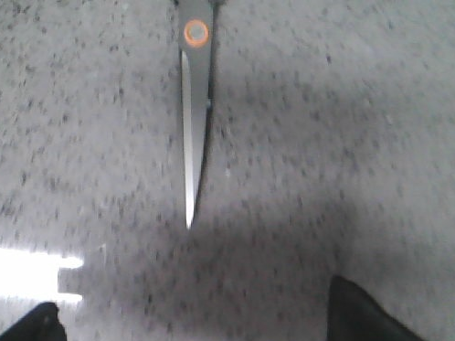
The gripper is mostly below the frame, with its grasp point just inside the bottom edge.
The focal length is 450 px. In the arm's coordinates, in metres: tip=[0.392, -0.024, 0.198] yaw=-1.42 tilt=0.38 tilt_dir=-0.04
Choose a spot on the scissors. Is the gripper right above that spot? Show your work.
Scissors: pixel (195, 118)
Spot straight below the gripper: (185, 283)
Offset right in the picture ≈ 0.005 m
Offset up in the picture ≈ 0.074 m
Picture right, in the arm's axes = (cos(yaw), sin(yaw)) = (cos(-1.42), sin(-1.42)) = (0.150, -0.989)
Picture up, in the arm's axes = (-sin(yaw), cos(yaw)) = (0.989, 0.150)
Move = offset right × picture right + offset up × picture up = 0.005 × (0.150, -0.989) + 0.074 × (0.989, 0.150) = (0.074, 0.006) m
Target = tip + move = (0.392, -0.024) + (0.074, 0.006) = (0.466, -0.018) m
Length of the move = √(0.074² + 0.006²) = 0.074 m
Lined up (within 0.02 m)? 0.074 ≥ 0.02, so no
